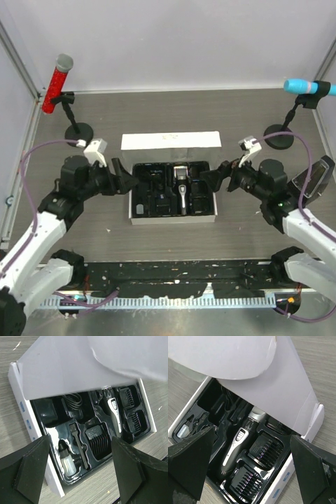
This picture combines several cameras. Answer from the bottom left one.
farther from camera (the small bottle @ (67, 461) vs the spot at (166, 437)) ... the spot at (166, 437)
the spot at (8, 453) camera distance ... 242 mm
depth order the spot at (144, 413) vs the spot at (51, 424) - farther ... the spot at (144, 413)
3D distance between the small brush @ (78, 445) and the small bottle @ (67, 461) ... 32 mm
